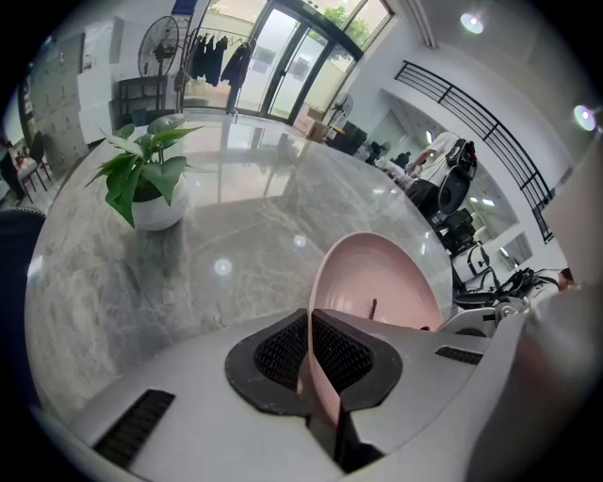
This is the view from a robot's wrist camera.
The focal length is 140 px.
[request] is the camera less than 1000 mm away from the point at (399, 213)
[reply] Yep
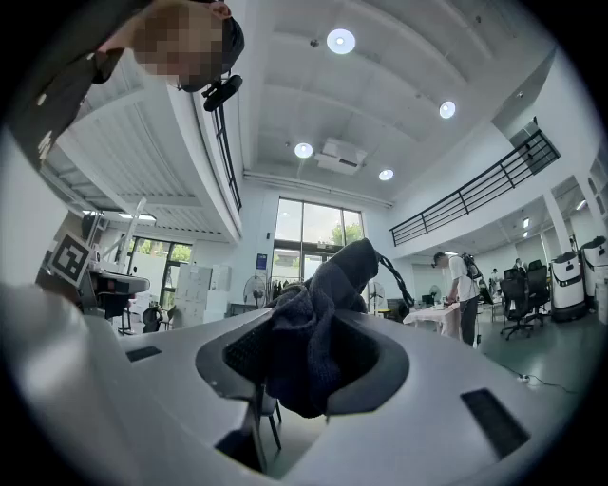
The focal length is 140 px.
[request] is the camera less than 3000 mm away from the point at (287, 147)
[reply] Nope
